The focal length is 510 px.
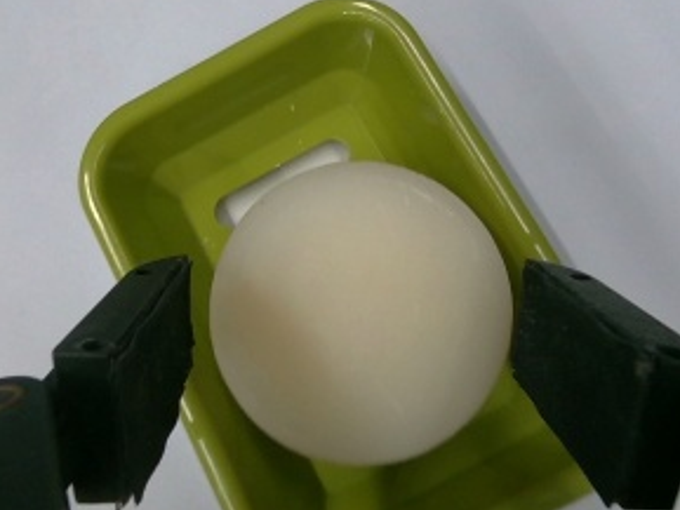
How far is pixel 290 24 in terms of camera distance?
125 millimetres

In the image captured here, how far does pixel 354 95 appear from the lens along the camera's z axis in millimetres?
146

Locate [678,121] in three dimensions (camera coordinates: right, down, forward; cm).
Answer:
(9.9, -3.9, 15.6)

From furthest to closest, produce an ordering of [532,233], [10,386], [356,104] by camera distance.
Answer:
[356,104] > [532,233] > [10,386]

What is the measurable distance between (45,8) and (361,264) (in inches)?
5.97

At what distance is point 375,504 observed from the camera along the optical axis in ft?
0.42

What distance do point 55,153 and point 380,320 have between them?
0.13 metres

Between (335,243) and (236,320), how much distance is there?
0.085 ft

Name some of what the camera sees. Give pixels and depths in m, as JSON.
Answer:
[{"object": "lime-green plastic tray", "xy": [156, 146], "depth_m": 0.133}, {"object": "smooth cream-white ball", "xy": [361, 309], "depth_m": 0.106}]

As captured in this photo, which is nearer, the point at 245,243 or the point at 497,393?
the point at 245,243

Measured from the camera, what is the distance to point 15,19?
16.9cm

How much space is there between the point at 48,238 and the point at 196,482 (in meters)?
0.09

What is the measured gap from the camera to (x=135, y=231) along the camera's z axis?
126 millimetres

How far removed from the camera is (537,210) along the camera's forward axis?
0.507 feet

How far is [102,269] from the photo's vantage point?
0.16m

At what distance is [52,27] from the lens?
16.8cm

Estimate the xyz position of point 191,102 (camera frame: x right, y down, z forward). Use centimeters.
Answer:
(-3.8, -3.9, 12.7)

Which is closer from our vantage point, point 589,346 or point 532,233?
point 589,346
